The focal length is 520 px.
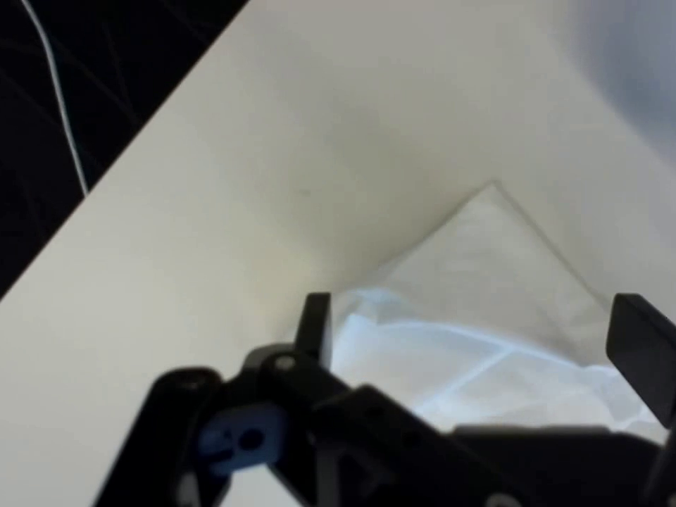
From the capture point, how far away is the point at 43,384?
0.218 m

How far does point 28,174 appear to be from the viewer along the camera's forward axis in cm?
93.7

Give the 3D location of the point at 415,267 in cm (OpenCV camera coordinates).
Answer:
(3.1, 0.6, 20.5)

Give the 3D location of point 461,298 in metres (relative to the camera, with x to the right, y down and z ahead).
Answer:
(0.050, 0.018, 0.205)

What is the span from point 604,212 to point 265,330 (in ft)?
0.470

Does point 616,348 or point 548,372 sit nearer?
point 616,348

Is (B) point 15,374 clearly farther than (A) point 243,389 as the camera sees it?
Yes

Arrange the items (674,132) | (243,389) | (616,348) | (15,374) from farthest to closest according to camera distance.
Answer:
(15,374)
(674,132)
(616,348)
(243,389)

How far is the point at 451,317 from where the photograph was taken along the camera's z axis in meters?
0.206

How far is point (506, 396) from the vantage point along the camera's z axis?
0.680ft

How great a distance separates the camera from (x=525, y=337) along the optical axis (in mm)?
204

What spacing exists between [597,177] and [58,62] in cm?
96.1

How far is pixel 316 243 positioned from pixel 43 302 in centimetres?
11.2

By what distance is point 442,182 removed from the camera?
20.1 centimetres

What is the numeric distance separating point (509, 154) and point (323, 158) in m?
0.073

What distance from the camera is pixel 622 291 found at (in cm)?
20.1

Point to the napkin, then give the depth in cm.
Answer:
(490,274), 20.3 cm

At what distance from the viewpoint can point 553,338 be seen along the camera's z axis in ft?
0.669
